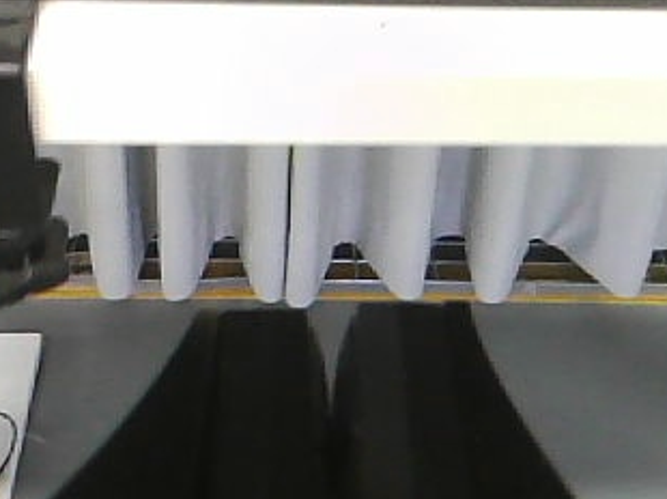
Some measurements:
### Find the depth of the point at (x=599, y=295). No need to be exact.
1411 millimetres

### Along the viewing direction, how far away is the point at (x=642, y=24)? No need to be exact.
285 millimetres

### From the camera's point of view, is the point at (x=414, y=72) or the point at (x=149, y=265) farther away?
the point at (x=149, y=265)

